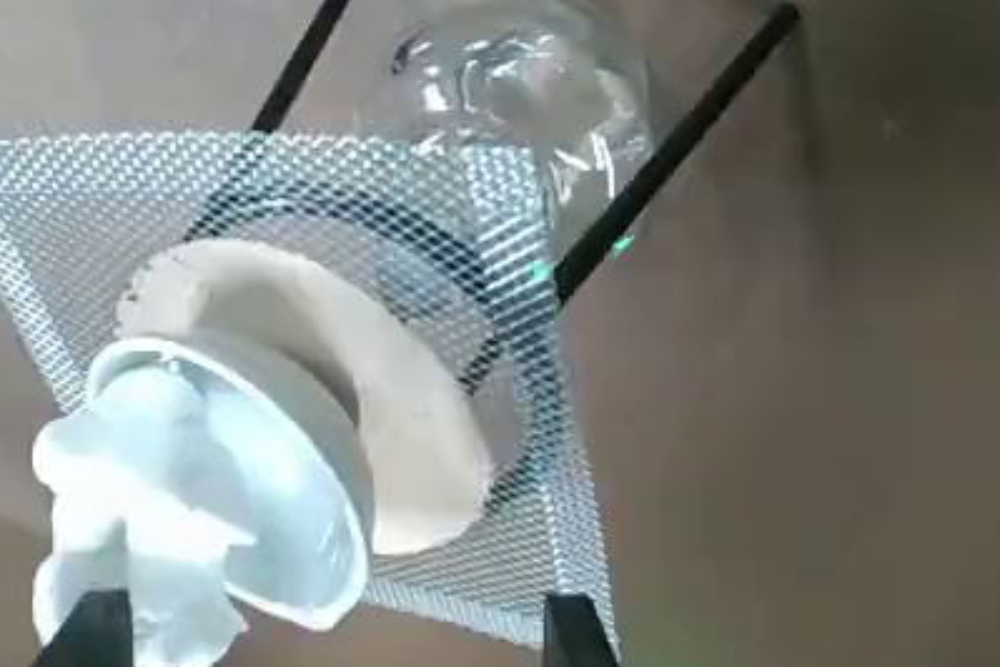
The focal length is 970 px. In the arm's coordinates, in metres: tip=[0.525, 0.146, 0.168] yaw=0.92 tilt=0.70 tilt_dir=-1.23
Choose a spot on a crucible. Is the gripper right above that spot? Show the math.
Crucible: at (304, 477)
Where the gripper would land: (376, 566)
Offset right in the image ~ -0.014 m
Offset up in the image ~ 0.015 m
Image right, in the arm's axes = (cos(yaw), sin(yaw)) = (cos(0.92), sin(0.92)) = (0.606, 0.796)
Image up, in the arm's axes = (-sin(yaw), cos(yaw)) = (-0.796, 0.606)
Move = offset right * image right + offset up * image up = -0.014 * (0.606, 0.796) + 0.015 * (-0.796, 0.606) = (-0.020, -0.002) m
Target = tip + move = (0.525, 0.146) + (-0.020, -0.002) = (0.505, 0.144) m
Length of the move = sqrt((-0.020)**2 + (-0.002)**2) = 0.02010 m
Lined up (within 0.02 m)? 0.02010 >= 0.02, so no
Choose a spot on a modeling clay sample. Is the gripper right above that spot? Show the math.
Modeling clay sample: at (149, 535)
Where the gripper would land: (376, 566)
Offset right in the image ~ -0.031 m
Offset up in the image ~ 0.013 m
Image right, in the arm's axes = (cos(yaw), sin(yaw)) = (cos(0.92), sin(0.92)) = (0.606, 0.796)
Image up, in the arm's axes = (-sin(yaw), cos(yaw)) = (-0.796, 0.606)
Move = offset right * image right + offset up * image up = -0.031 * (0.606, 0.796) + 0.013 * (-0.796, 0.606) = (-0.029, -0.017) m
Target = tip + move = (0.525, 0.146) + (-0.029, -0.017) = (0.496, 0.129) m
Length of the move = sqrt((-0.029)**2 + (-0.017)**2) = 0.034 m
Lined up (within 0.02 m)? 0.034 >= 0.02, so no
